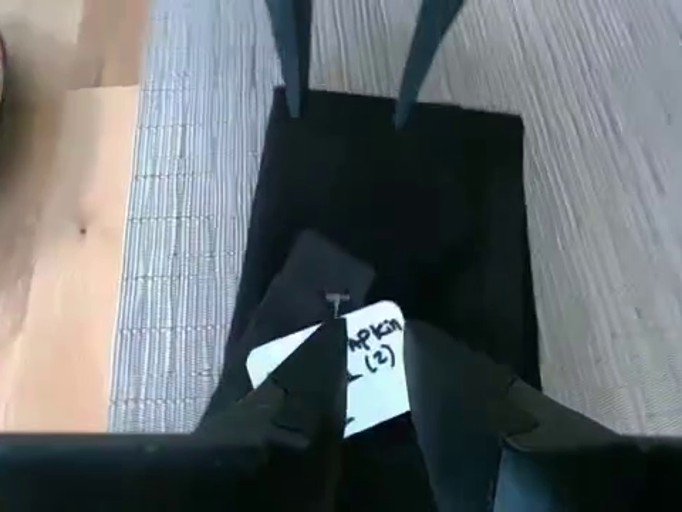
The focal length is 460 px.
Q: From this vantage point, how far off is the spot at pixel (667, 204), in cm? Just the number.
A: 24.0
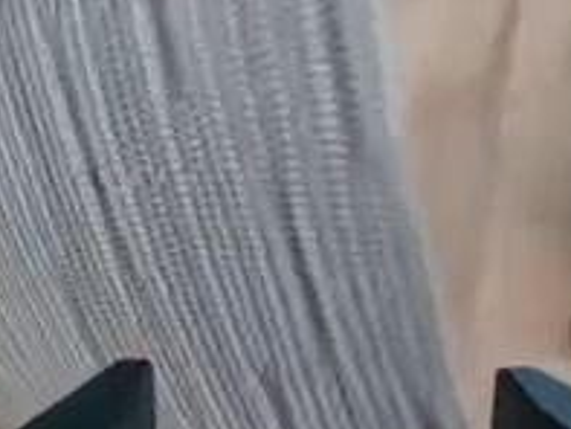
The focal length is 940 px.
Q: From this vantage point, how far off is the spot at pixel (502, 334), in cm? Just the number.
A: 30.8
